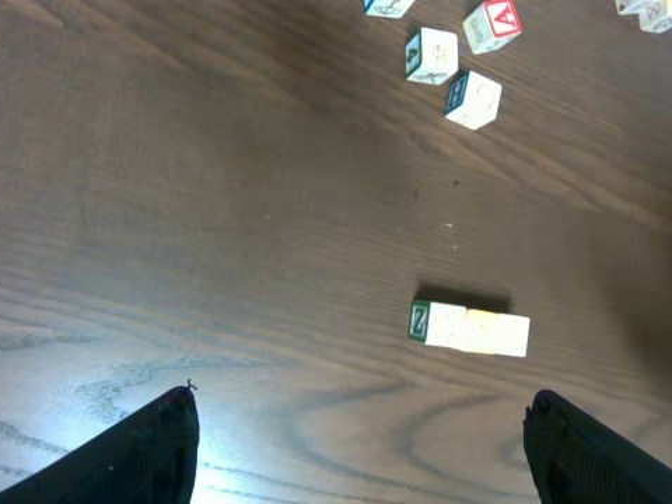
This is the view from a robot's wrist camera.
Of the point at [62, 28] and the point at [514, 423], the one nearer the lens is the point at [62, 28].
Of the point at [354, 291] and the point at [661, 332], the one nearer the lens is the point at [354, 291].
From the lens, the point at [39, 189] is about 28.2 centimetres away.
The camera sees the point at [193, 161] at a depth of 30.8 centimetres.
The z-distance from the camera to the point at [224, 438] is 30.5 centimetres.
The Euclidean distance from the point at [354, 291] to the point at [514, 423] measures 18.0 centimetres.
